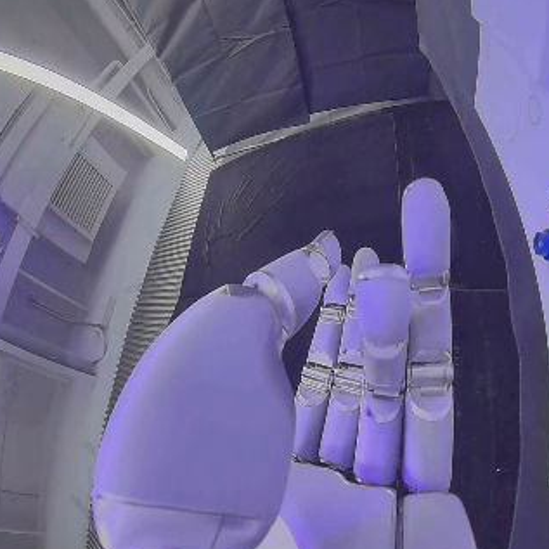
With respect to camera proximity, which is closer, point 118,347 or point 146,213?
point 118,347

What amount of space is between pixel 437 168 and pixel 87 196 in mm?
2336

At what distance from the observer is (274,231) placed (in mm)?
1019

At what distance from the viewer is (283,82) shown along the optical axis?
98.9cm

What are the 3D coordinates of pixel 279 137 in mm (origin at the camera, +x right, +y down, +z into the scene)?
(31, -641, 1307)

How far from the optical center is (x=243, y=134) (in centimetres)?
128.1

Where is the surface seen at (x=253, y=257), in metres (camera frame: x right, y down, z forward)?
(-0.090, -0.061, 1.020)

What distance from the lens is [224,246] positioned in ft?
3.793

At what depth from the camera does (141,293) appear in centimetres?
144.2

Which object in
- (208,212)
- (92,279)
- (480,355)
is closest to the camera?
(480,355)

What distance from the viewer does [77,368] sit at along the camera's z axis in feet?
4.375

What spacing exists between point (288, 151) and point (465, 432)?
122.0cm

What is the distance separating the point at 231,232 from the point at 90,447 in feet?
4.964

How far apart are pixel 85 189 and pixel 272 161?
5.216ft

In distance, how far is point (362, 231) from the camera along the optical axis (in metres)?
0.808

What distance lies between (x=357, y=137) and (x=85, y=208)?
2.030 meters

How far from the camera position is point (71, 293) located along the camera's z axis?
5.047 feet

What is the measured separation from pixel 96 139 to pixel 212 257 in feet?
5.236

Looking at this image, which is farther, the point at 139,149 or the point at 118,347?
the point at 139,149

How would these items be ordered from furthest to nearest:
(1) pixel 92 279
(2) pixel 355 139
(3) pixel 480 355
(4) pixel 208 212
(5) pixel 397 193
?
(1) pixel 92 279 > (4) pixel 208 212 > (2) pixel 355 139 > (5) pixel 397 193 > (3) pixel 480 355

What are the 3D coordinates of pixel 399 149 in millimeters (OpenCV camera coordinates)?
(510, -432, 868)

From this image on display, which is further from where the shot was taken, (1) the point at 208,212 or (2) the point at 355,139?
(1) the point at 208,212

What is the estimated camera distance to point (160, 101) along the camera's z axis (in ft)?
7.800
